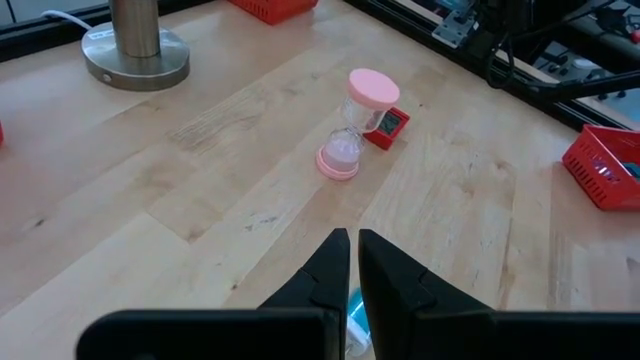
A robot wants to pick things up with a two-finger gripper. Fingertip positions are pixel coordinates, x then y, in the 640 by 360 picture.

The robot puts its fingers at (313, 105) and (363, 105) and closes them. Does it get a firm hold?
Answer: No

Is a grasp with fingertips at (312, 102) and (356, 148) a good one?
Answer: No

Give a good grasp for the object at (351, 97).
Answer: [[327, 97], [394, 129]]

